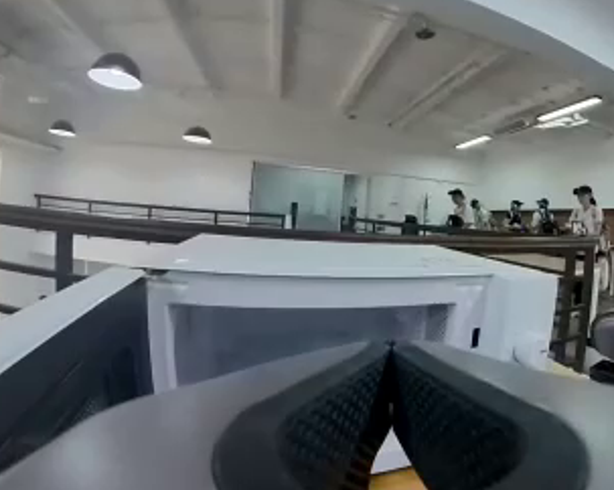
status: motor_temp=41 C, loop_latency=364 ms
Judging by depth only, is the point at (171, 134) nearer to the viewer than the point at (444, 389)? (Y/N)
N.
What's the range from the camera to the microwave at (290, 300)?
The camera sees the microwave at (290, 300) at a depth of 1 foot.
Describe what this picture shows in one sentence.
A gripper's dark, textured fingers point towards an open white microwave, with a railing and several people wearing caps in the bright room behind it.
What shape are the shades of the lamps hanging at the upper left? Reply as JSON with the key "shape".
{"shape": "dome"}
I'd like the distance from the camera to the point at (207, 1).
From where the picture was taken, the point at (207, 1) is about 10 feet away.
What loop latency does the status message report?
The reported loop latency is 364 ms.
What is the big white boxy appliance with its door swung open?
A microwave
